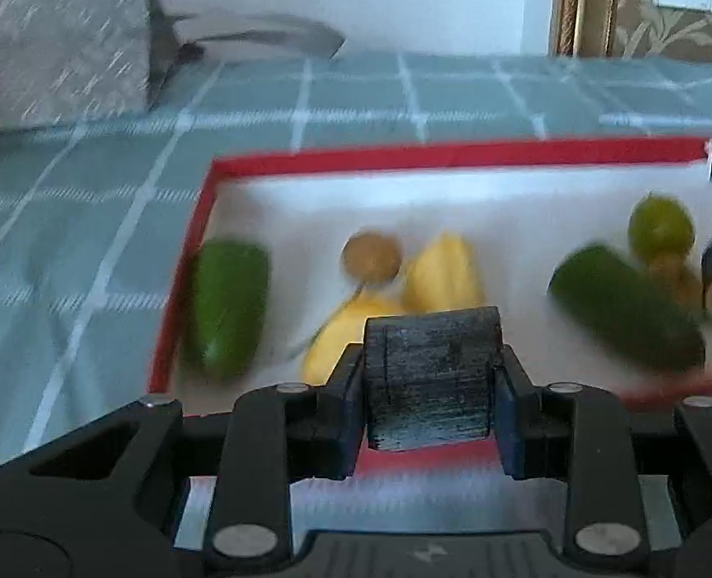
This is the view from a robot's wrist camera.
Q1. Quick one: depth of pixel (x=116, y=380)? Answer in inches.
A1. approximately 10 inches

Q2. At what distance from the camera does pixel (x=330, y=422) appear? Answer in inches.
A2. approximately 4 inches

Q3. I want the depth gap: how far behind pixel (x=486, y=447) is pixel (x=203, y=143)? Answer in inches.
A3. approximately 9 inches

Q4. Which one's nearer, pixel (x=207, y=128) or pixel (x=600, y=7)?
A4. pixel (x=207, y=128)

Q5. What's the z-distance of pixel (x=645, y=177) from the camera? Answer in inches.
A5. approximately 14 inches

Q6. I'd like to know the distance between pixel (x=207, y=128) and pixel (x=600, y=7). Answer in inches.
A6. approximately 19 inches

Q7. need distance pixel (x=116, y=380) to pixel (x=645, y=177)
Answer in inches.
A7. approximately 13 inches

